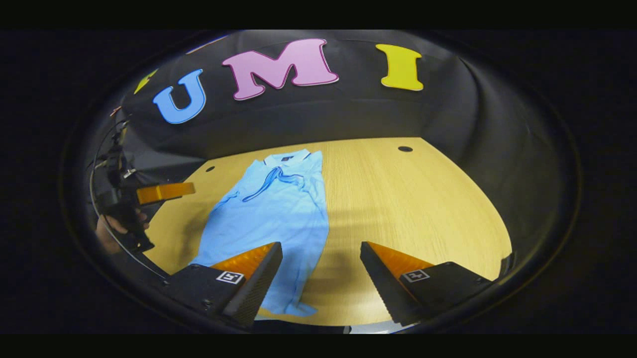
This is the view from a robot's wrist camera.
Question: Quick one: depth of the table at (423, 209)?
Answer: Around 0.27 metres.

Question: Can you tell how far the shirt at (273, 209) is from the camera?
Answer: Approximately 0.36 metres.

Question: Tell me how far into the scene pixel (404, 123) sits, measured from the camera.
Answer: I'd estimate 0.51 metres.

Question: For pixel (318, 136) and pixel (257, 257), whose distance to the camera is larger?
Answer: I'd go with pixel (318, 136).

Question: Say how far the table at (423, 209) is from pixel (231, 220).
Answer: roughly 0.48 metres

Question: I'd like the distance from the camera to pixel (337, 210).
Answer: That's 0.33 metres.

